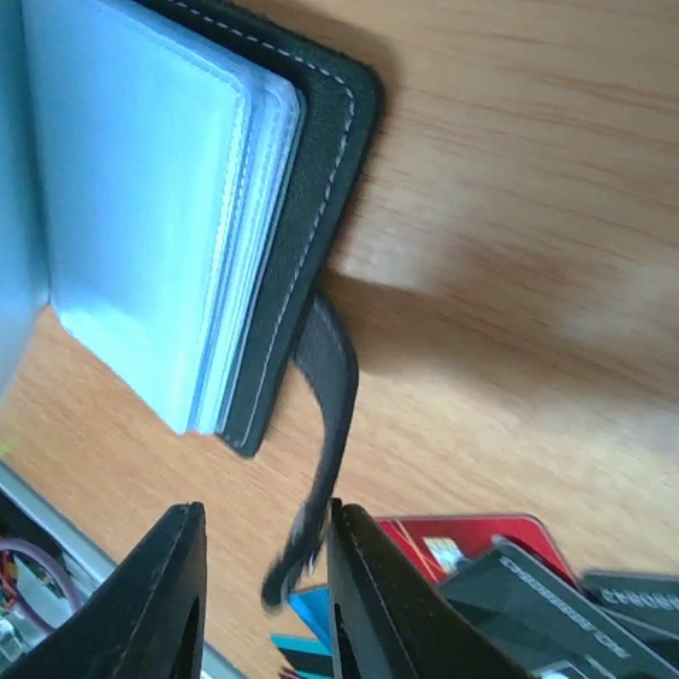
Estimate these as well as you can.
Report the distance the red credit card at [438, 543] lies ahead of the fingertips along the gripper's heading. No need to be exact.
The red credit card at [438, 543]: 2 centimeters.
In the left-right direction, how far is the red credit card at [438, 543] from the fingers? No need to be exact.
Something like 4 centimeters to the right.
